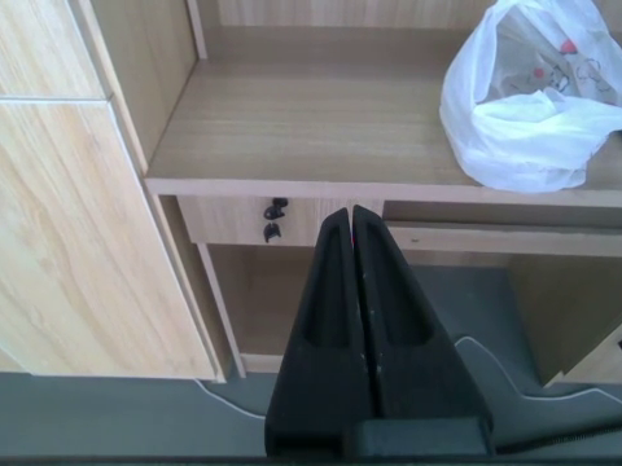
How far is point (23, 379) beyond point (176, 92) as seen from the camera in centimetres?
37.2 centimeters.
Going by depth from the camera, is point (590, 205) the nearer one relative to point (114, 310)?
Yes
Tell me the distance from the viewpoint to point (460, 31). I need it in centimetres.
It's about 80.5 centimeters away.
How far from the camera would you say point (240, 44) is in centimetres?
76.0 centimeters or so.
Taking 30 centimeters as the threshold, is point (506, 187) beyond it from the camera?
Yes
